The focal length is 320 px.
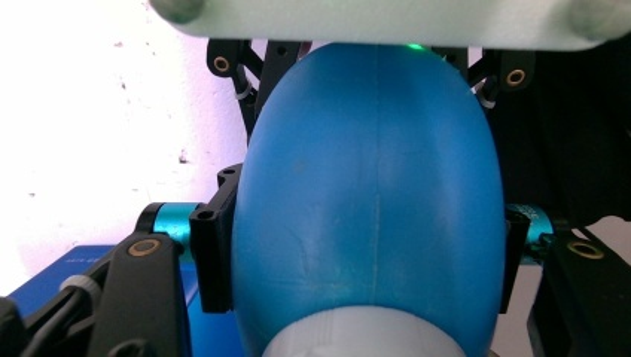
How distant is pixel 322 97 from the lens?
67 millimetres

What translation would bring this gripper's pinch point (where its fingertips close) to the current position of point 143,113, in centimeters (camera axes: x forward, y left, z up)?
(15.8, 15.5, 6.1)

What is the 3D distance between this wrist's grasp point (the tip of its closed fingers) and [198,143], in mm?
202

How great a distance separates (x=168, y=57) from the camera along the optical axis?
0.25m

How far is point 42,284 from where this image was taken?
26.6cm

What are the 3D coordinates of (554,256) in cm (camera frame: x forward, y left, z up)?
(7.0, -5.3, -1.7)

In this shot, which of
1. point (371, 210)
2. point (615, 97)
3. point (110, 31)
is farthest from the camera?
point (615, 97)

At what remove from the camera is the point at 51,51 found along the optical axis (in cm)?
25.5

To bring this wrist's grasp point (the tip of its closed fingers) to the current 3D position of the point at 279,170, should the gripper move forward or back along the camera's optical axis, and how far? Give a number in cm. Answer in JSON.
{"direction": "back", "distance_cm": 4.6}

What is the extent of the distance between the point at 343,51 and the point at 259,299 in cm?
5.6

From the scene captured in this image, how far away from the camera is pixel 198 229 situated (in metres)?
0.08

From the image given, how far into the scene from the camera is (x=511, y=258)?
8.3 centimetres

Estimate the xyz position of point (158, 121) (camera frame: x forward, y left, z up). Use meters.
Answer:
(0.273, 0.132, 0.048)

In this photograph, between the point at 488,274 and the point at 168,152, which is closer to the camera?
the point at 488,274

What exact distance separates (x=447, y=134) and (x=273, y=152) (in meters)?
0.04

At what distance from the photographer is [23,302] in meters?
0.25

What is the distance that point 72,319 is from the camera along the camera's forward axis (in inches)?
2.39

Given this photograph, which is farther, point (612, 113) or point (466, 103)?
point (612, 113)

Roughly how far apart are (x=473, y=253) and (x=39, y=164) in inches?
14.32

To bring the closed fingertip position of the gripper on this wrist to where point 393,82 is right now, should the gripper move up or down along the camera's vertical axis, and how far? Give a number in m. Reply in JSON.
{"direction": "up", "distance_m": 0.026}

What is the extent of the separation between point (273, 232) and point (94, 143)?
28.9cm

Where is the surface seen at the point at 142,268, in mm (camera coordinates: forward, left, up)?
(64, 35, -18)

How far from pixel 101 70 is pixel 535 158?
40.8 centimetres

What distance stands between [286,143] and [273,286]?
0.03 metres

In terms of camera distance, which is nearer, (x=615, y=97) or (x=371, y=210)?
(x=371, y=210)

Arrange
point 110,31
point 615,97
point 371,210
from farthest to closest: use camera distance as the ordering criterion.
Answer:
1. point 615,97
2. point 110,31
3. point 371,210

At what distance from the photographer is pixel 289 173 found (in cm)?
6.5
